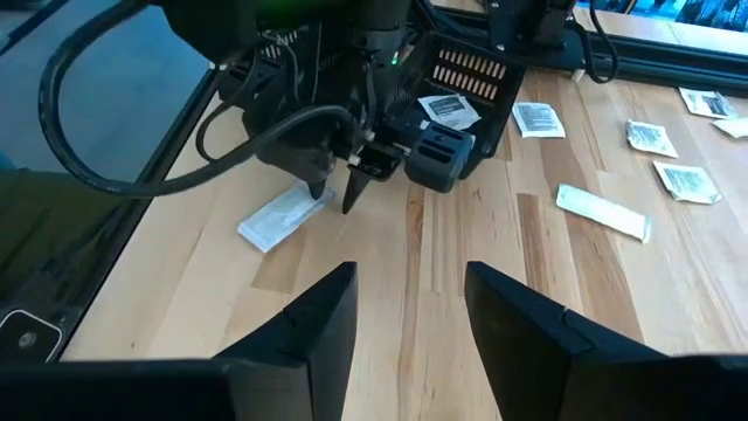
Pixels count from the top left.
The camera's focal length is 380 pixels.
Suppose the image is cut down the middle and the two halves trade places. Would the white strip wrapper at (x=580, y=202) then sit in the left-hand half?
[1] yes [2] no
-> 1
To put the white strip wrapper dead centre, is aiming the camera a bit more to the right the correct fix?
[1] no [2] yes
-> 2
